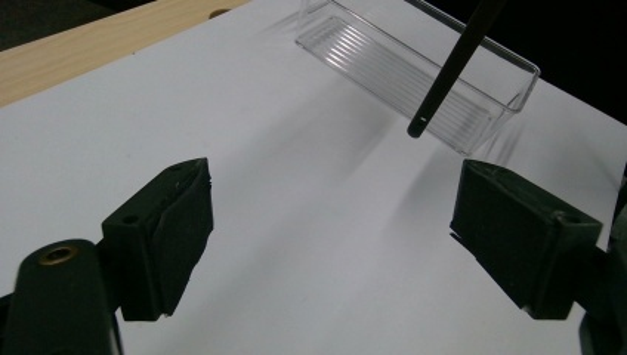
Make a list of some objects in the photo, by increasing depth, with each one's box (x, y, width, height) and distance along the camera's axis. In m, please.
black stick: [408, 0, 99, 138], 0.178 m
clear plastic tray: [296, 0, 244, 155], 0.351 m

